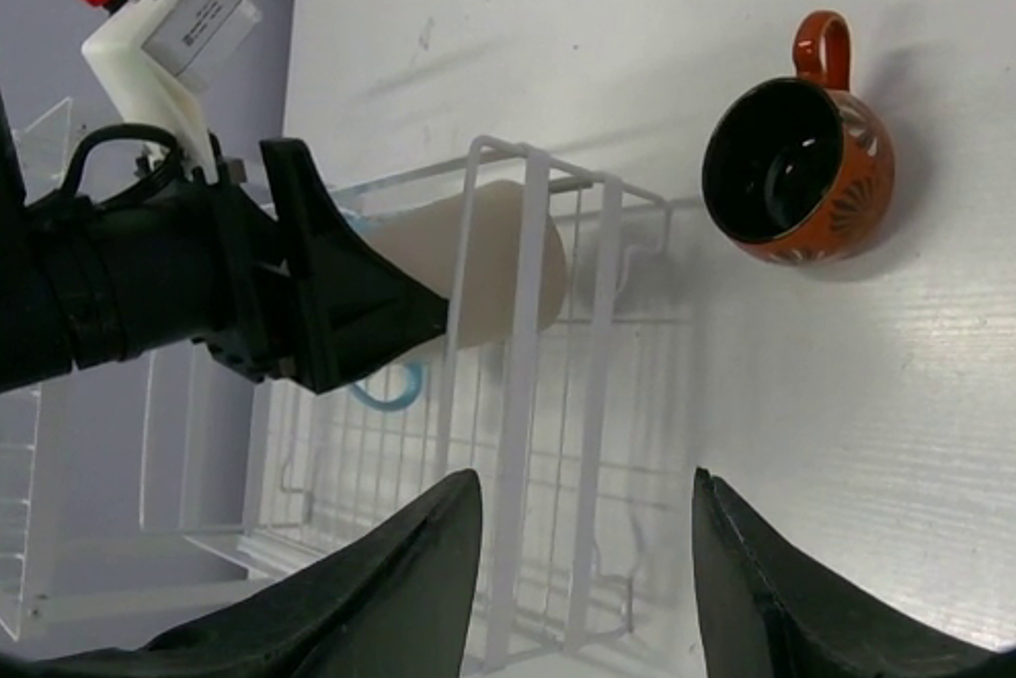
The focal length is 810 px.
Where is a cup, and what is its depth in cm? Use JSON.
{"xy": [797, 179], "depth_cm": 39.4}
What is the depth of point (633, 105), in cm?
49.1
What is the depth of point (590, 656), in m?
0.490
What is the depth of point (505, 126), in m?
0.575
